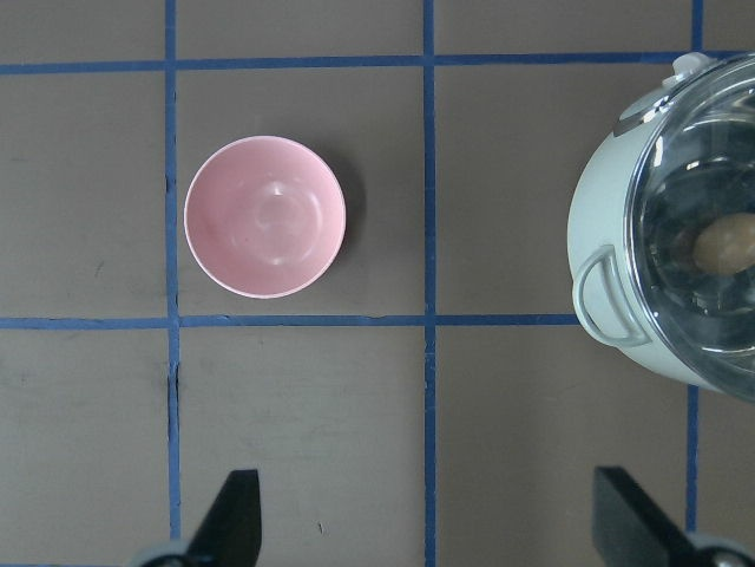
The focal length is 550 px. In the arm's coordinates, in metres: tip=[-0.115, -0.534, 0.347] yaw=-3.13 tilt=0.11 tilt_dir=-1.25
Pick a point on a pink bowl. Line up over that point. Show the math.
Pink bowl: pixel (266, 209)
Going straight down, the gripper lands at: (407, 345)
Error right in the picture ≈ -0.129 m
Error up in the picture ≈ 0.127 m
Picture right, in the arm's axes = (cos(yaw), sin(yaw)) = (cos(-3.13), sin(-3.13)) = (-1.000, -0.012)
Picture up, in the arm's axes = (-sin(yaw), cos(yaw)) = (0.012, -1.000)
Move = error right × picture right + error up × picture up = -0.129 × (-1.000, -0.012) + 0.127 × (0.012, -1.000) = (0.131, -0.125) m
Target = tip + move = (-0.115, -0.534) + (0.131, -0.125) = (0.016, -0.659) m
Length of the move = √(0.131² + (-0.125)²) = 0.181 m
Lined up to begin with (within 0.02 m)? 0.181 ≥ 0.02, so no
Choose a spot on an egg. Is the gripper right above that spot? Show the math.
Egg: pixel (724, 245)
Going straight down, the gripper lands at: (407, 345)
Error right in the picture ≈ 0.257 m
Error up in the picture ≈ 0.087 m
Picture right, in the arm's axes = (cos(yaw), sin(yaw)) = (cos(-3.13), sin(-3.13)) = (-1.000, -0.012)
Picture up, in the arm's axes = (-sin(yaw), cos(yaw)) = (0.012, -1.000)
Move = error right × picture right + error up × picture up = 0.257 × (-1.000, -0.012) + 0.087 × (0.012, -1.000) = (-0.256, -0.090) m
Target = tip + move = (-0.115, -0.534) + (-0.256, -0.090) = (-0.371, -0.624) m
Length of the move = √((-0.256)² + (-0.090)²) = 0.271 m
Lined up (within 0.02 m)? 0.271 ≥ 0.02, so no
